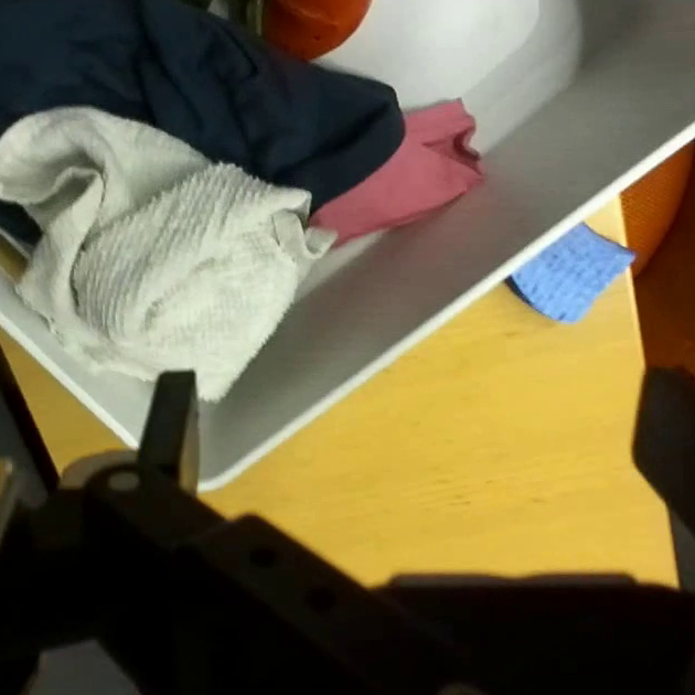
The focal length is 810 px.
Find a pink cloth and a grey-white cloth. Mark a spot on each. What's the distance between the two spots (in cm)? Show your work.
Pink cloth: pixel (409, 174), depth ≈ 49.4 cm
Grey-white cloth: pixel (168, 258), depth ≈ 42.0 cm
Offset across the image ≈ 14.9 cm
Depth offset = 49.4 − 42.0 = 7.4 cm
Total distance = √(offset across the image² + depth offset²) = √(14.9² + 7.4²) = 16.6 cm
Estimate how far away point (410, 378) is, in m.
0.601
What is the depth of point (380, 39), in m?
0.495
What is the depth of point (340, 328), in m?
0.483
